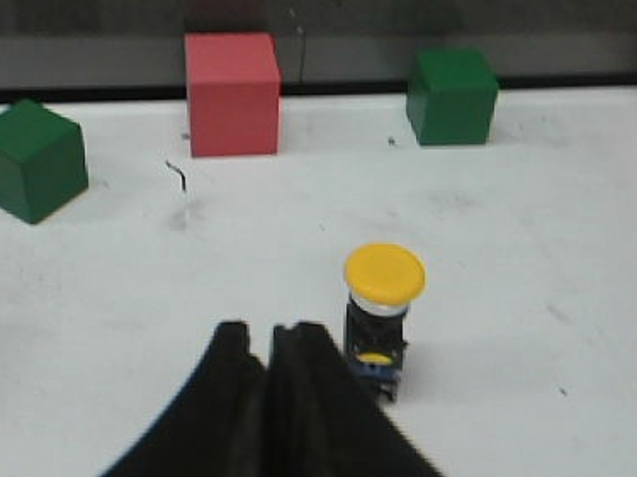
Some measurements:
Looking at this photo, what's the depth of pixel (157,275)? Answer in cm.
47.2
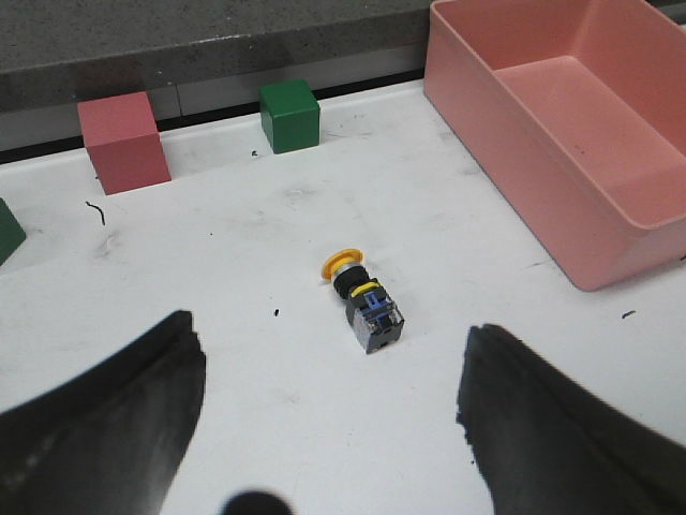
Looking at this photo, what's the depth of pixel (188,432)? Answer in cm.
10.5
